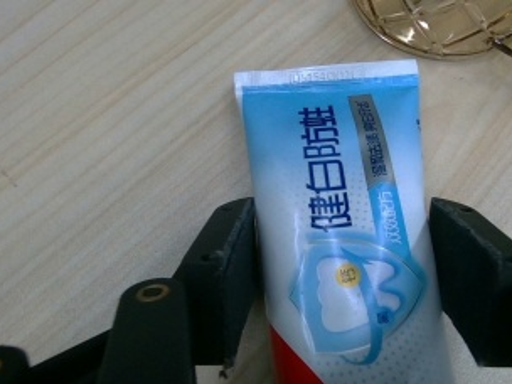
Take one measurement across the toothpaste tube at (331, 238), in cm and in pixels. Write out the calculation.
Actual span ≈ 3.9 cm
Opposite edges: (261, 247), (426, 228)
Span in pixels = √((426 − 261)² + (247 − 228)²) = 166 px
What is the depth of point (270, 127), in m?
0.107
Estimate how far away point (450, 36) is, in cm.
11.8
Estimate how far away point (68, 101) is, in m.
0.124
